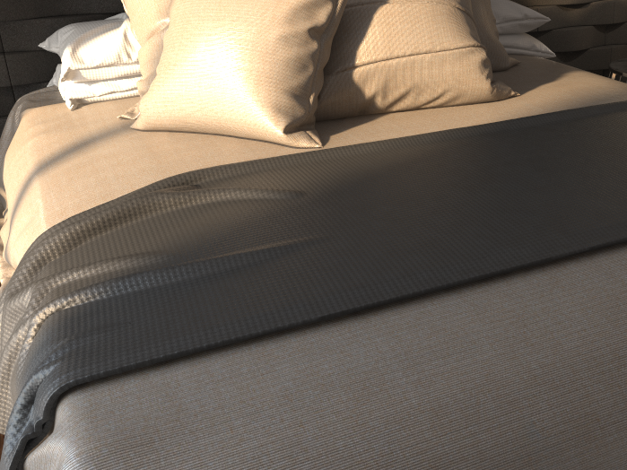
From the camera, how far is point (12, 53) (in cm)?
267

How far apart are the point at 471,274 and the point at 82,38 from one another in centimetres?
159

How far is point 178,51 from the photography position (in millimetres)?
1876

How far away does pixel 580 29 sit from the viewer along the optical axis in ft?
10.8

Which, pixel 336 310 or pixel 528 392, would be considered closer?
pixel 528 392

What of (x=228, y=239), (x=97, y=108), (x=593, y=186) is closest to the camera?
(x=228, y=239)

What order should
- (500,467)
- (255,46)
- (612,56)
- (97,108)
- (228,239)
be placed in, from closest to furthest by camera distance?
(500,467)
(228,239)
(255,46)
(97,108)
(612,56)

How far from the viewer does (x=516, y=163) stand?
153 centimetres

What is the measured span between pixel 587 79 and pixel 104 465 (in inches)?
73.3

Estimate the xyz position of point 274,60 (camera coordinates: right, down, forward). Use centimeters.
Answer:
(-8, -39, 178)

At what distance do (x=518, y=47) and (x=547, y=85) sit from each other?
1.82ft

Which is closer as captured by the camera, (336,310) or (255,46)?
(336,310)

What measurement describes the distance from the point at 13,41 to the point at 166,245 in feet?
5.37

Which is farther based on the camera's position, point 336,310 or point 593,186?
point 593,186

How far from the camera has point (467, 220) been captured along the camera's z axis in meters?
1.30

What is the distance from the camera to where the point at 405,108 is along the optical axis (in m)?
2.02

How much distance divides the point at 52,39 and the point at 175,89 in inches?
35.4

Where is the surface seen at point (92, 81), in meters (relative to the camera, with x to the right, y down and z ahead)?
(-0.61, -0.43, 2.34)

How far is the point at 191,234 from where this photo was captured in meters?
1.35

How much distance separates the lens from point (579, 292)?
44.5 inches

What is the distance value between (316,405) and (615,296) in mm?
480

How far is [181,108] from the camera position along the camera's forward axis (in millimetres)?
1877

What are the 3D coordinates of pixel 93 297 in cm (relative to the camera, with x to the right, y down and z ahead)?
(-32, 9, 122)
